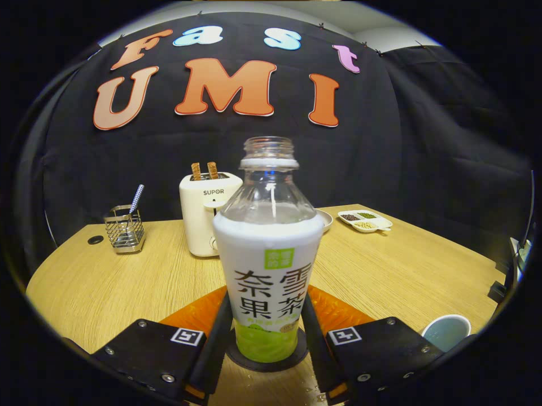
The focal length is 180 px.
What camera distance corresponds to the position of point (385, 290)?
22.6 cm

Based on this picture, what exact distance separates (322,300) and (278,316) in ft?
0.115

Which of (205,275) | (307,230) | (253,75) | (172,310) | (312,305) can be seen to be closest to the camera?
(307,230)

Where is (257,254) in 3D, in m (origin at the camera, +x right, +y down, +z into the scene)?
(-0.006, 0.025, 0.078)

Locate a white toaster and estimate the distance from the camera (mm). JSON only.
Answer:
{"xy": [201, 219], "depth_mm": 295}

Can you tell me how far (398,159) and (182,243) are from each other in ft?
3.839

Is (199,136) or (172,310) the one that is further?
(199,136)

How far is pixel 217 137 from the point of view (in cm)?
55.5

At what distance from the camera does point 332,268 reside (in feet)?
0.960

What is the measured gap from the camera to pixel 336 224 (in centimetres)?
48.7

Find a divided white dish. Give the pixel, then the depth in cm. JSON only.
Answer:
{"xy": [366, 221], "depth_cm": 49.3}

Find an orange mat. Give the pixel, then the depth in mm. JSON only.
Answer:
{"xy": [189, 316], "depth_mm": 86}

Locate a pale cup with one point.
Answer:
(446, 331)

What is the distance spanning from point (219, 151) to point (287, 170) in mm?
542

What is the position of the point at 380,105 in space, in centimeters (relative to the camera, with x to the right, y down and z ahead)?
(62.1, -64.5, 76.8)

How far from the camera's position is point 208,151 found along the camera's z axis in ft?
1.839

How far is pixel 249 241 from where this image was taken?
76 millimetres

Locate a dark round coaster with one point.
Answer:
(241, 358)

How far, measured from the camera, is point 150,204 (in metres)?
0.538

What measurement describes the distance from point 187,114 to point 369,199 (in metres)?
0.937

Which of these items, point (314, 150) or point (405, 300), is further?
point (314, 150)

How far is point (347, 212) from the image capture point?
0.573m

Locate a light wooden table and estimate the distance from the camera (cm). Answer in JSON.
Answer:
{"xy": [128, 282], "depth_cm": 20.7}
